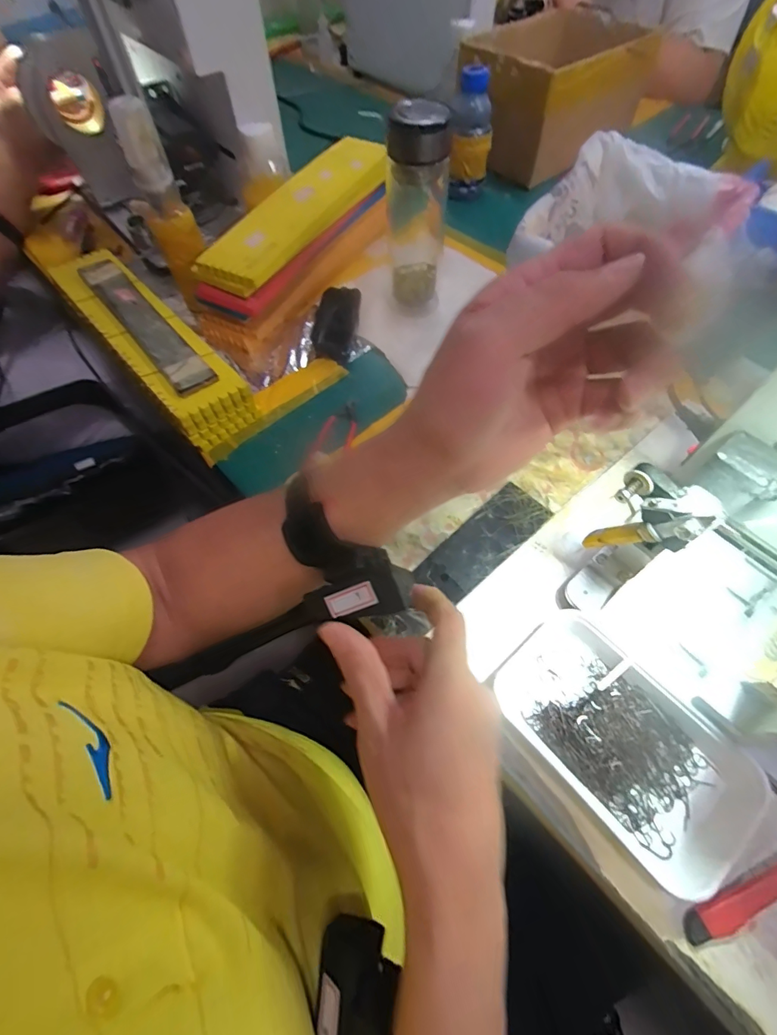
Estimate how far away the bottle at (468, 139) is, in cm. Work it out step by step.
Edges: (471, 64), (470, 198)
Actual span ≈ 21.4 cm
Apparent span = sqrt((471 - 470)^2 + (198 - 64)^2) = 134 px
Focal length ≈ 440 px
Depth = focal length * actual span / apparent span = 440 * 21.4 / 134 = 70.3 cm
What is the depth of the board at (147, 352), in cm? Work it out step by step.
Edges: (79, 257), (241, 441)
Actual span ≈ 30.4 cm
Apparent span = sqrt((241 - 79)^2 + (441 - 257)^2) = 245 px
Depth = focal length * actual span / apparent span = 440 * 30.4 / 245 = 54.6 cm
